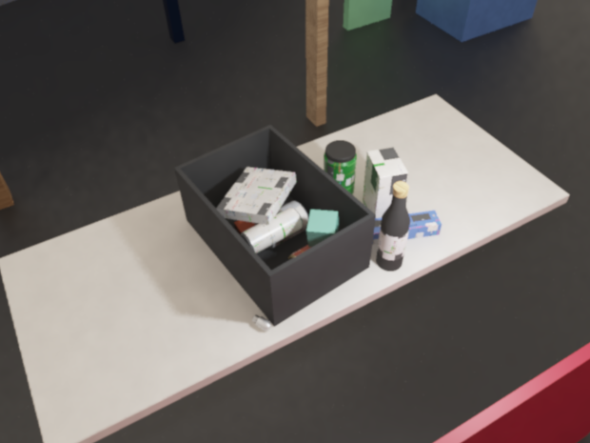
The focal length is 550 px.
> Depth reading at the bottle located at (394, 231)?
113 centimetres
> What's the distance to the box located at (257, 195) from the camera position?
122 centimetres
> How far away does the cube located at (321, 226) sit from the point where this was shot?
115 centimetres
> Does the camera see the jar located at (341, 163) at a greater distance than the spot at (255, 399)? Yes or no?
no
